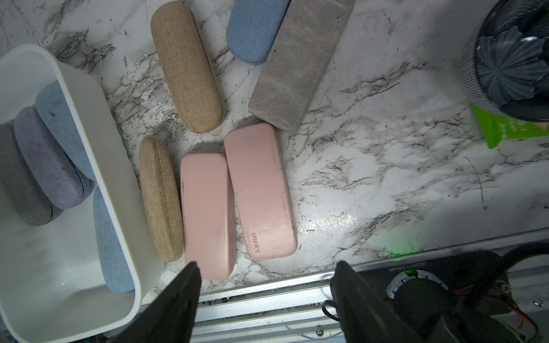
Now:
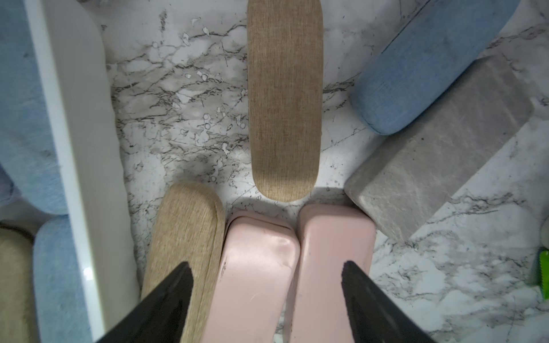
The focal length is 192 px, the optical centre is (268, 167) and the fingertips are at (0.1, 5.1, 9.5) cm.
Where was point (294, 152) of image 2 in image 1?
[194, 95]
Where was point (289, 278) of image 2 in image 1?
[225, 182]
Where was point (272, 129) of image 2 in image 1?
[178, 87]
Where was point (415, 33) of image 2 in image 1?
out of view
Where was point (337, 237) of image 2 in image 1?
[245, 143]
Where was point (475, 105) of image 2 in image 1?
[304, 10]
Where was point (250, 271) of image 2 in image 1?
[198, 184]
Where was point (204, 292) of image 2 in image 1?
[167, 198]
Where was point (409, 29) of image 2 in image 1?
out of view
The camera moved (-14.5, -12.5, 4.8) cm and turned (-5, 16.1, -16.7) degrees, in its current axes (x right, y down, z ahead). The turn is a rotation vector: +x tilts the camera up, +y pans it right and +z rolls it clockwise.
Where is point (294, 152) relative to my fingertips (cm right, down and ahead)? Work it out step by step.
Match in image 1: (194, 95)
Lens distortion: small
With the camera's turn undone = (194, 95) rotated by (5, -16.1, 16.7) degrees = (151, 31)
Shift in x = 151 - 294 = -143 px
Pixels from centre = 151 - 268 = -117 px
Depth = (focal length * move right - pixels from centre * move ahead) / shift = (192 * (-14.5) - (-117) * 4.8) / (-143) = (-2784 - (-561.6)) / (-143) = -2222.4 / (-143) = 15.5 cm
Right of the camera = (x - centre x) * depth / focal length = (294 - 268) * 15.5 / 192 = 2.1 cm
Down from the camera = (y - centre y) * depth / focal length = (152 - 167) * 15.5 / 192 = -1.2 cm
Offset = (right, down, depth) - fingertips = (2.1, -1.2, 15.5) - (0.1, 5.1, 9.5) = (2.0, -6.3, 6.0) cm
Is that point where the fingertips would close? no
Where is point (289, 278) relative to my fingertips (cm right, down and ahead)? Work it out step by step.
Match in image 1: (225, 182)
Lens distortion: small
With the camera's turn undone = (225, 182) rotated by (5, -16.1, 16.7) degrees = (163, 143)
Shift in y = 143 - 278 = -135 px
Pixels from centre = 143 - 167 = -24 px
Depth = (focal length * move down - pixels from centre * move ahead) / shift = (192 * (-12.5) - (-24) * 4.8) / (-135) = (-2400 - (-115.2)) / (-135) = -2284.8 / (-135) = 16.9 cm
Right of the camera ≈ 1.9 cm
Down from the camera ≈ 9.1 cm
Offset = (right, down, depth) - fingertips = (1.9, 9.1, 16.9) - (0.1, 5.1, 9.5) = (1.8, 4.0, 7.4) cm
Is that point where the fingertips would close? no
